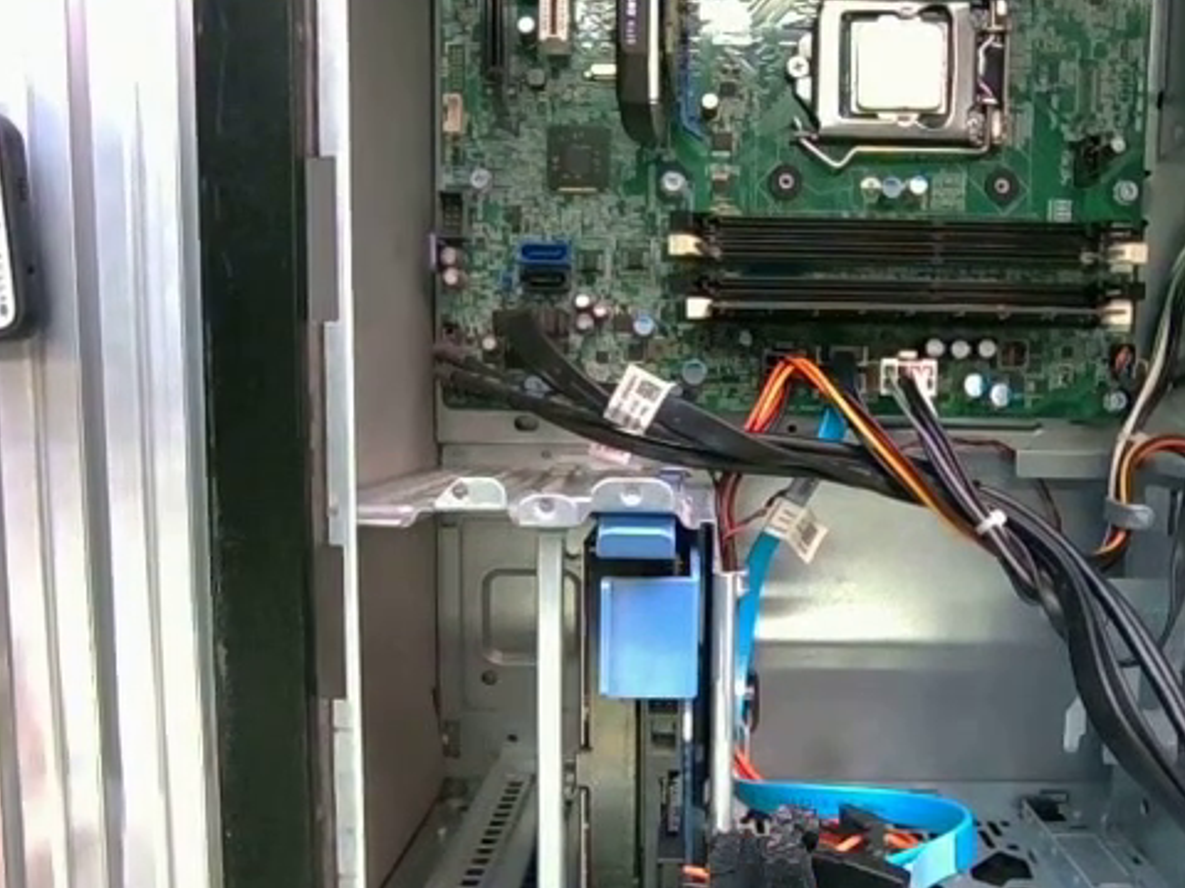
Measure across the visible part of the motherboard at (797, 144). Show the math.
Real size ≈ 24.5 cm
Edges: (441, 137), (1144, 152)
Size in the image = √((1144 − 441)² + (152 − 137)²) = 703 px
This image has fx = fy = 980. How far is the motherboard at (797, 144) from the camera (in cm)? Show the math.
Distance from the camera = focal length × real size ÷ size in the image = 980 × 24.5 ÷ 703 = 34.2 cm
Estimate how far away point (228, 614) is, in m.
0.191
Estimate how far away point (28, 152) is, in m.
0.351
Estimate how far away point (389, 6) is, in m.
0.289
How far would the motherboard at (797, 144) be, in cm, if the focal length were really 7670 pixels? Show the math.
Distance from the camera = focal length × real size ÷ size in the image = 7670 × 24.5 ÷ 703 = 267.3 cm
